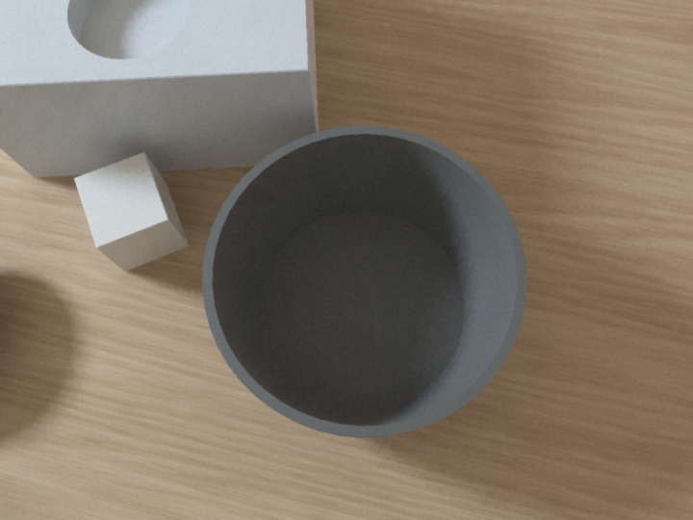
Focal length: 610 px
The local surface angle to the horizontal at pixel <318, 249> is 0 deg.
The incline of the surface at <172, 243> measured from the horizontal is 90 deg.
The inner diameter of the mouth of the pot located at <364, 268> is 115 millimeters.
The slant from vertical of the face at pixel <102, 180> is 90 deg.
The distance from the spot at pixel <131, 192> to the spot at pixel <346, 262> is 103 millimeters.
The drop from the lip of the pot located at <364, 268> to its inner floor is 59 millimeters.
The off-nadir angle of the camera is 18 deg.
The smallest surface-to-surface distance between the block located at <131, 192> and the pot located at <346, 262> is 30 millimeters.
